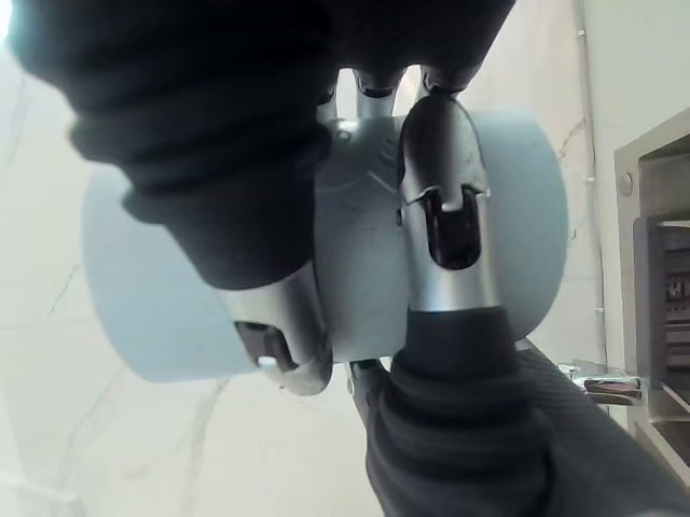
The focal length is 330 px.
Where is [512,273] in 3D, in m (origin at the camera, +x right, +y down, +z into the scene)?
(0.053, 0.000, 0.099)

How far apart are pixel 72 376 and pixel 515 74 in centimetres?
90.5

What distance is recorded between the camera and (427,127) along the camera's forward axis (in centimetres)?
7.5

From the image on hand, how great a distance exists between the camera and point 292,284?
0.217 ft

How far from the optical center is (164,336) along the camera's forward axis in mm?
92

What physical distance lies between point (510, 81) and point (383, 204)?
0.607m

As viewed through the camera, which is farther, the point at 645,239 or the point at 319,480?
the point at 319,480

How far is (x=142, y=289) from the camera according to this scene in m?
0.088

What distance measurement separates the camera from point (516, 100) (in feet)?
1.773

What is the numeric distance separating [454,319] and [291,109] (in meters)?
0.071

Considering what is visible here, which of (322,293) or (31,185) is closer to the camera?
(322,293)

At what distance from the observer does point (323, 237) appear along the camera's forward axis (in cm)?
9.2

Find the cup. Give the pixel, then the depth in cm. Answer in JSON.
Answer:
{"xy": [529, 214], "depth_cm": 9.3}

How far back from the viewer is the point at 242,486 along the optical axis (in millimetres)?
541

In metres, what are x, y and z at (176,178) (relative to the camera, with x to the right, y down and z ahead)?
(-0.025, -0.014, 0.049)

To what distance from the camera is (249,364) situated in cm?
10.4

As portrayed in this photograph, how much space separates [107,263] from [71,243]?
0.580 m
